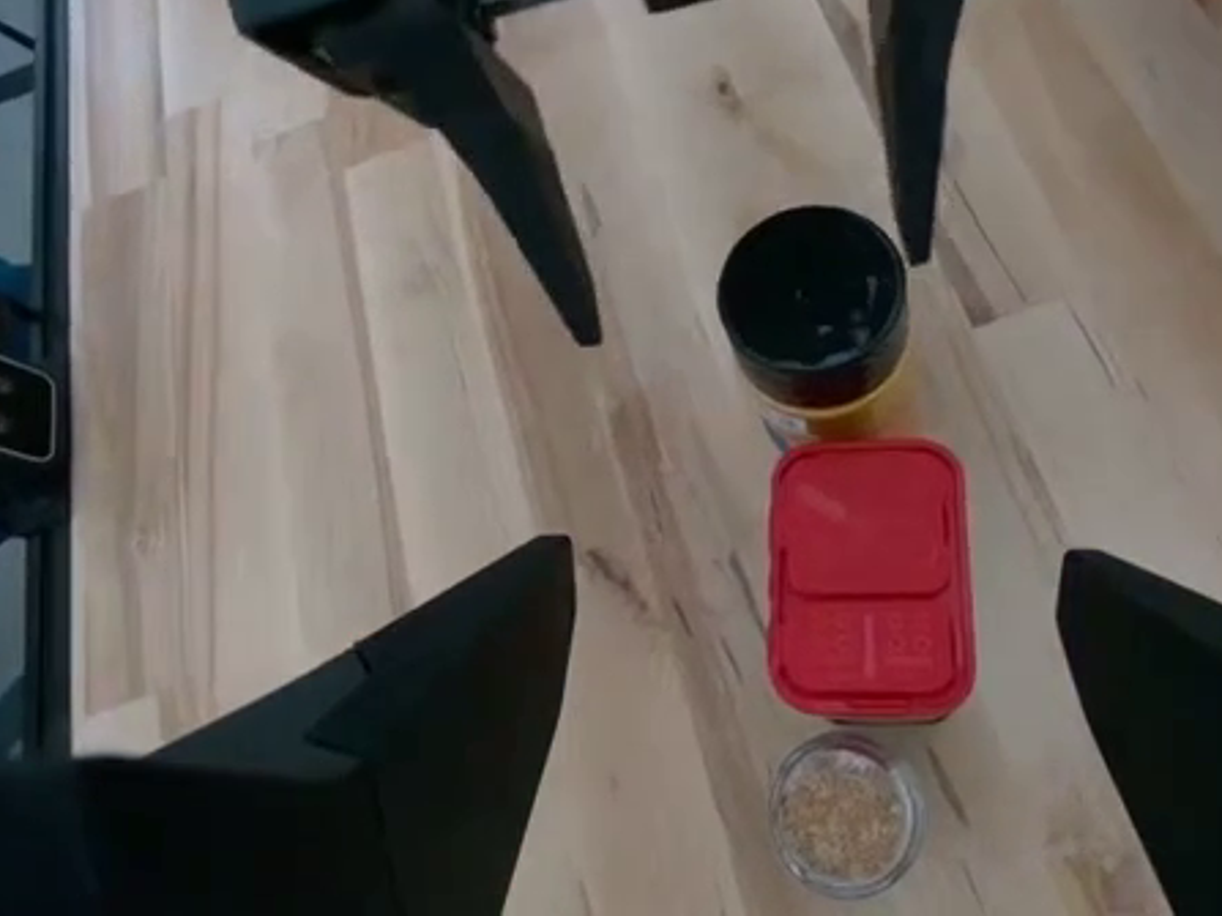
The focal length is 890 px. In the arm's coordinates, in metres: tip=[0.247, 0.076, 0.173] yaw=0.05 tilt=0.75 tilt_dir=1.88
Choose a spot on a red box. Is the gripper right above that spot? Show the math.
Red box: at (870, 581)
Spot straight below the gripper: (889, 668)
Error right in the picture ≈ -0.004 m
Error up in the picture ≈ 0.020 m
Picture right, in the arm's axes = (cos(yaw), sin(yaw)) = (cos(0.05), sin(0.05)) = (0.999, 0.050)
Picture up, in the arm's axes = (-sin(yaw), cos(yaw)) = (-0.050, 0.999)
Move = error right × picture right + error up × picture up = -0.004 × (0.999, 0.050) + 0.020 × (-0.050, 0.999) = (-0.005, 0.020) m
Target = tip + move = (0.247, 0.076) + (-0.005, 0.020) = (0.242, 0.096) m
Length of the move = √((-0.005)² + 0.020²) = 0.021 m
Lined up (within 0.02 m)? 0.021 ≥ 0.02, so no
